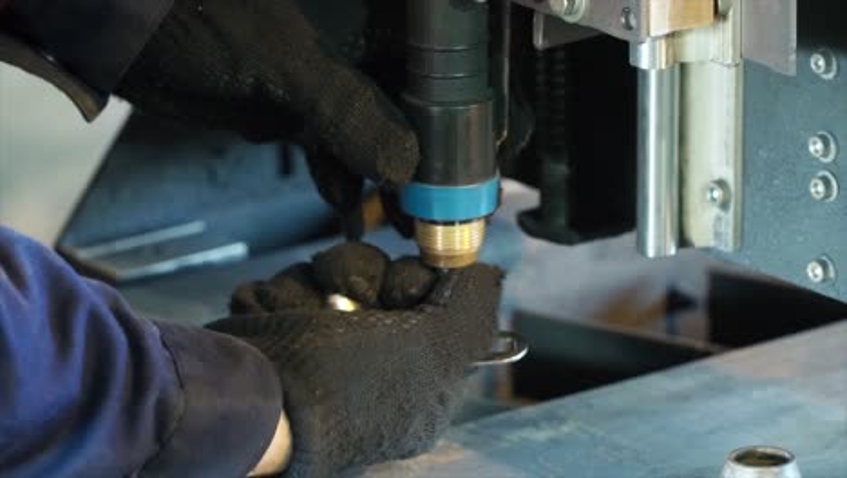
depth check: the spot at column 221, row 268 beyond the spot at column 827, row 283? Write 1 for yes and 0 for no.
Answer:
1
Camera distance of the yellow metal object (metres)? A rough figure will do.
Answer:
The z-distance from the camera to the yellow metal object is 1.4 m.
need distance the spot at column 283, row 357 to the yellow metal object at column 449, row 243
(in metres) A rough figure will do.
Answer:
The 3D distance between the spot at column 283, row 357 and the yellow metal object at column 449, row 243 comes to 0.1 m.
